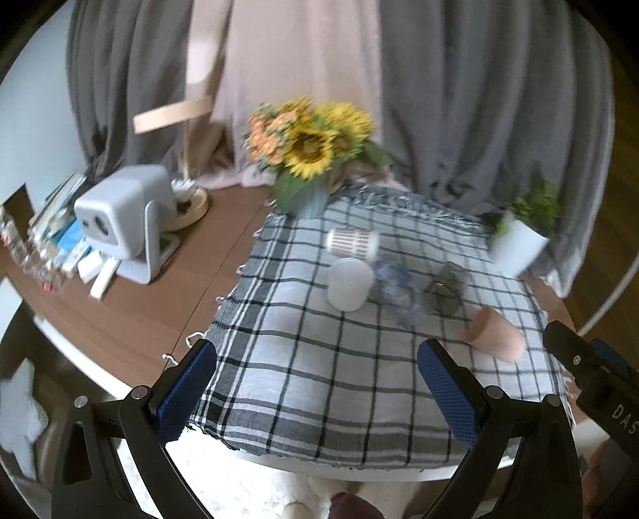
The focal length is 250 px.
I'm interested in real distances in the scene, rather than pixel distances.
Input: how far between the spot at column 393, row 450 and the spot at column 137, row 322
Output: 43.1 cm
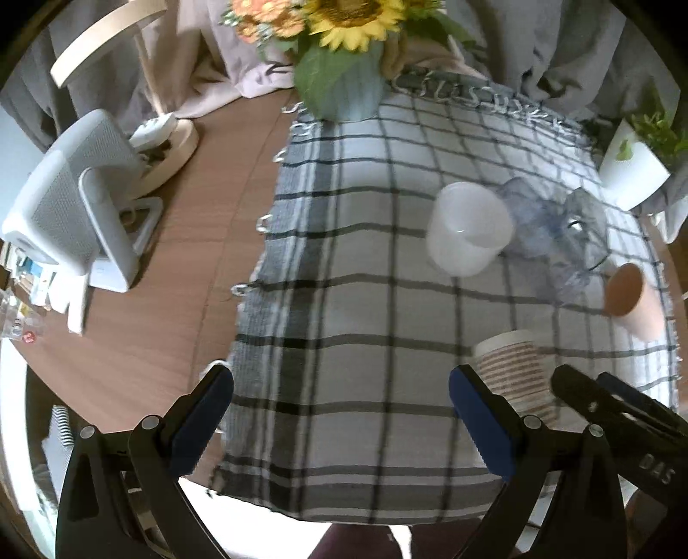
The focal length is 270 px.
Input: how far between the spot at column 311, row 328 and the spot at column 354, row 347
Output: 3.8 cm
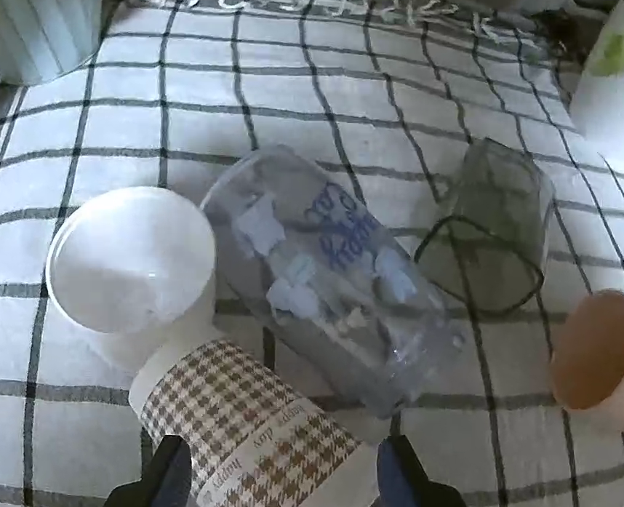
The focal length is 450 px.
Input: how far between the spot at column 398, row 487 and the spot at column 91, row 66
Output: 37.1 cm
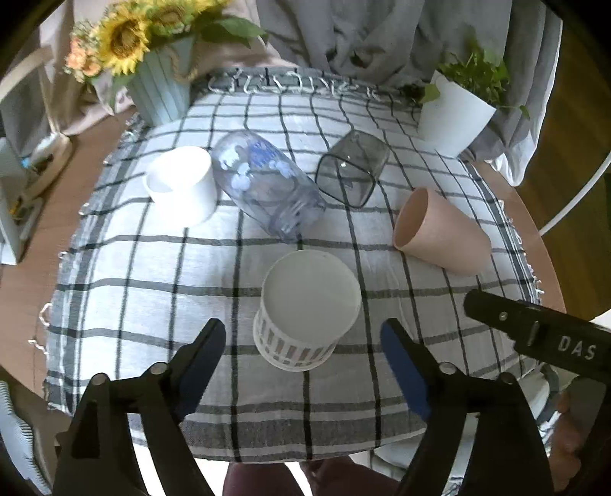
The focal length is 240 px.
Input: how far between the spot at column 141, row 354 and the spot at column 387, row 289
Output: 24.4 cm
